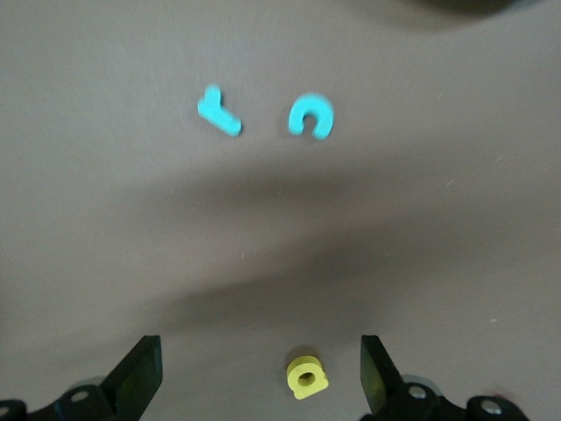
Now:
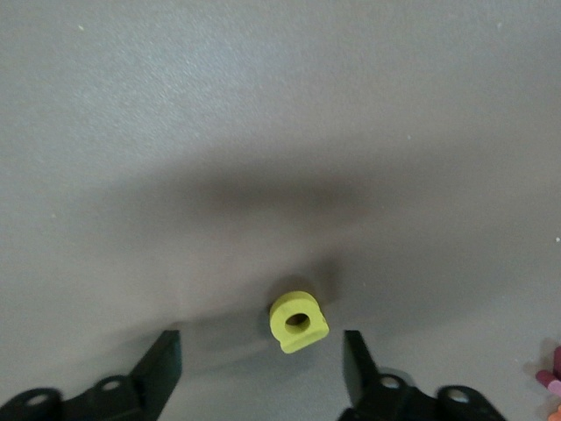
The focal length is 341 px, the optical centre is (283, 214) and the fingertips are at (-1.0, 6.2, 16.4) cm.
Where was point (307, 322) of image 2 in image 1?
[313, 377]
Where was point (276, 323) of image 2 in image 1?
[291, 378]
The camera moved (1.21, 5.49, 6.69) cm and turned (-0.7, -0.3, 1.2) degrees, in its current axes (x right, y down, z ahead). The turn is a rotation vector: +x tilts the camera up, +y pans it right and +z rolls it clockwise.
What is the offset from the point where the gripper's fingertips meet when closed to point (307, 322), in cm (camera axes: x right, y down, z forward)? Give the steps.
In image 1: (313, 377)
Lens distortion: small
Without the rotation = (313, 377) rotated by (0.7, 0.3, -1.2) degrees = (318, 371)
Parallax in y = 371 - 322 = 49 px
Pixels from centre = 371 - 214 = 157 px
Depth = (focal length * move down - pixels from centre * move ahead) / parallax = (341 * 5.49 - 157 * 6.69) / 49 = (1872.09 - 1050.33) / 49 = 821.76 / 49 = 16.8 cm
Right of the camera = (x - centre x) * depth / focal length = (307 - 283) * 16.8 / 341 = 1.2 cm
Down from the camera = (y - centre y) * depth / focal length = (322 - 214) * 16.8 / 341 = 5.3 cm
Offset = (right, down, depth) - fingertips = (1.2, 5.3, 16.8) - (-1.0, 6.2, 16.4) = (2.2, -0.9, 0.4) cm
If I closed now, would that point be between the fingertips? maybe
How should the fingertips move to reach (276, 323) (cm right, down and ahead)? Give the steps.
In image 1: (291, 378)
Lens distortion: small
Without the rotation = (291, 378) rotated by (0.7, 0.3, -1.2) degrees = (296, 373)
Parallax in y = 373 - 323 = 50 px
Pixels from centre = 373 - 214 = 159 px
Depth = (focal length * move down - pixels from centre * move ahead) / parallax = (341 * 5.49 - 159 * 6.69) / 50 = (1872.09 - 1063.71) / 50 = 808.38 / 50 = 16.2 cm
Right of the camera = (x - centre x) * depth / focal length = (276 - 283) * 16.2 / 341 = -0.3 cm
Down from the camera = (y - centre y) * depth / focal length = (323 - 214) * 16.2 / 341 = 5.2 cm
Offset = (right, down, depth) - fingertips = (-0.3, 5.2, 16.2) - (-1.0, 6.2, 16.4) = (0.7, -1.0, -0.2) cm
If I closed now, would that point be between the fingertips? maybe
